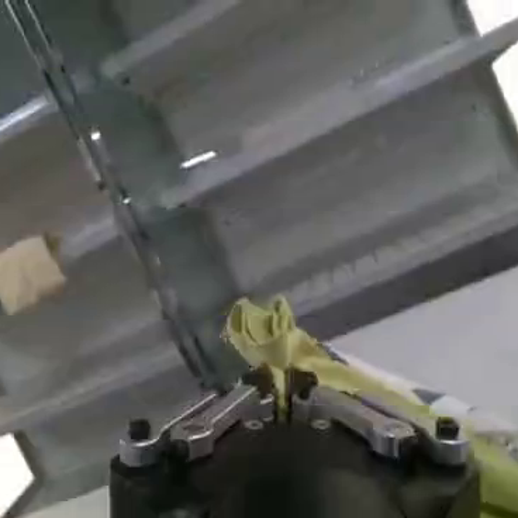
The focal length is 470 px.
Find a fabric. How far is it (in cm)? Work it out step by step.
Location: (26, 273)
Endpoints: (10, 246), (38, 300)
Size in the image = √((38 − 10)² + (300 − 246)²) = 61 px
Physical size ≈ 15.5 cm
Distance = focal length × physical size / size in the image = 470 × 15.5 / 61 = 119.4 cm
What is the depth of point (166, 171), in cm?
133.5
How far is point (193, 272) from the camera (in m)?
1.193
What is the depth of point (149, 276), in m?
1.025
